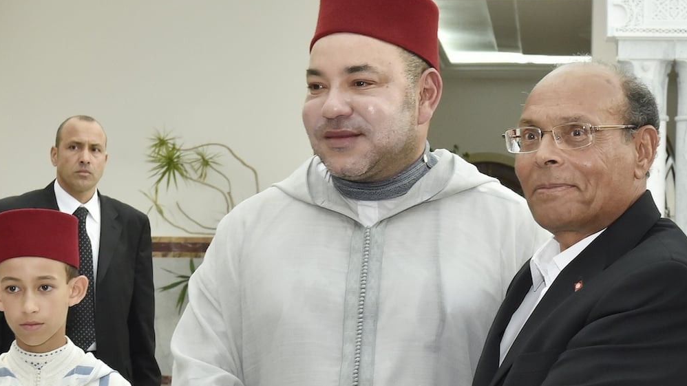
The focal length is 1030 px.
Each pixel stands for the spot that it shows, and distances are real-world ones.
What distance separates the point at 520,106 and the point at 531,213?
12314 mm

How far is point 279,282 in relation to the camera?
184cm

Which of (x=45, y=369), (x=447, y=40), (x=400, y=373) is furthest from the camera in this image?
(x=447, y=40)

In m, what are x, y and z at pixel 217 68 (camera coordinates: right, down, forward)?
(-0.99, -0.98, 8.09)

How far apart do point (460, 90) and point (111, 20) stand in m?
7.50

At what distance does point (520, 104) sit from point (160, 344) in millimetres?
7492

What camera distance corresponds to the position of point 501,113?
14.7 meters

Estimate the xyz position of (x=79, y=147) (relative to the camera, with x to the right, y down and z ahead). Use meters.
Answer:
(-1.09, -0.19, 4.26)

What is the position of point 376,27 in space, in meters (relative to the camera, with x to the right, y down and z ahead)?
(0.06, -0.29, 1.81)

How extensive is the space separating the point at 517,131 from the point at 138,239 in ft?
9.10

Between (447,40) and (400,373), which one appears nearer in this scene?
(400,373)

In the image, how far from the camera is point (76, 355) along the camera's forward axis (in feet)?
7.87

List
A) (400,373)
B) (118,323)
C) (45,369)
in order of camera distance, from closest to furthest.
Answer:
1. (400,373)
2. (45,369)
3. (118,323)

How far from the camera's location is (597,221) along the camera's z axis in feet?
5.31

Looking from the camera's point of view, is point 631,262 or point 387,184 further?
point 387,184

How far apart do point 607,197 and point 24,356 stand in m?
1.42

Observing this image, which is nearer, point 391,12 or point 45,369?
point 391,12

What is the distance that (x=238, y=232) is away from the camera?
6.39ft

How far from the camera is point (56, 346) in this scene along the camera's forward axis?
239 cm

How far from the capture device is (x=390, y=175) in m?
1.87

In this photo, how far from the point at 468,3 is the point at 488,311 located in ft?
27.9

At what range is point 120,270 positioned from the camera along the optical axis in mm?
4070

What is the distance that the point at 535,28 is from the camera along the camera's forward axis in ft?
38.3
